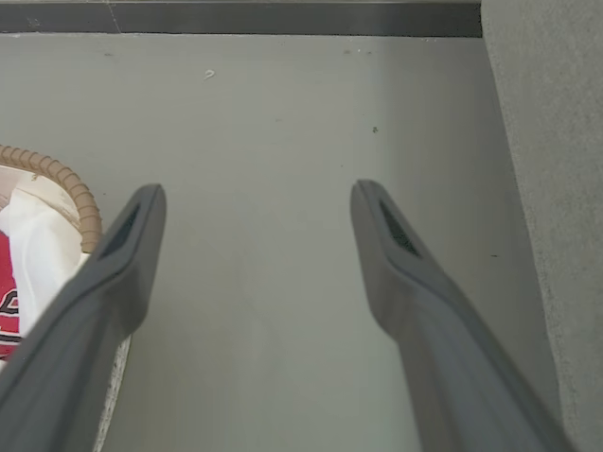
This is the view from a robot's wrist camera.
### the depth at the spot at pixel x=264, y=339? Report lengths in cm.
36.5 centimetres.

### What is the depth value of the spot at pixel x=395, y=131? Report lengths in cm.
44.9 centimetres.

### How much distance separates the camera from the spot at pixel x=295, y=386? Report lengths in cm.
35.2 centimetres.

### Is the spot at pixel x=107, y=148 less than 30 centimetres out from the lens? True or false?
False.

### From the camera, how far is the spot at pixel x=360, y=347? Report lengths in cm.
36.5 centimetres.

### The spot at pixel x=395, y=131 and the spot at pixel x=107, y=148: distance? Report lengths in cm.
27.6 centimetres.

